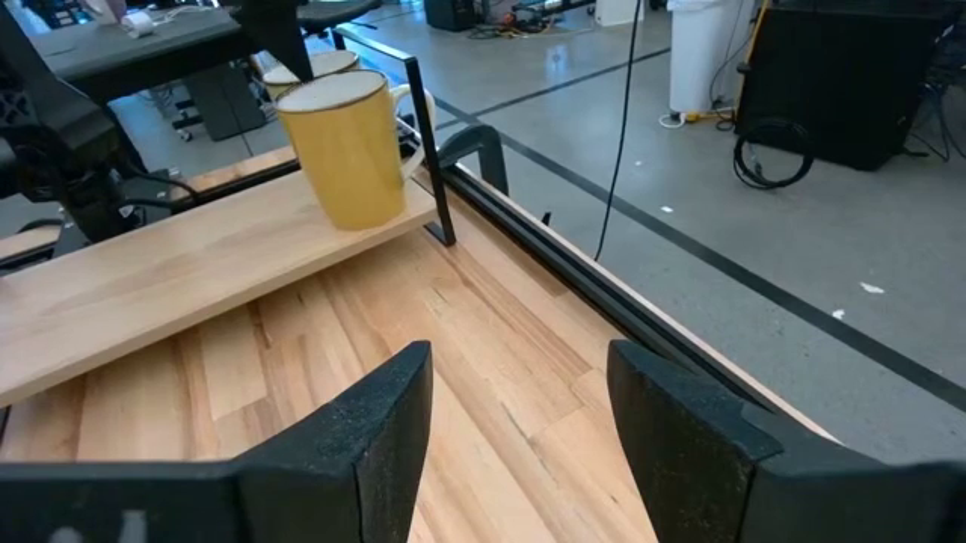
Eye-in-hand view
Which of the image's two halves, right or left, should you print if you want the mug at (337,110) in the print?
left
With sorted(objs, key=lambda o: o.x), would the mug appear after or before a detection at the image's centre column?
before
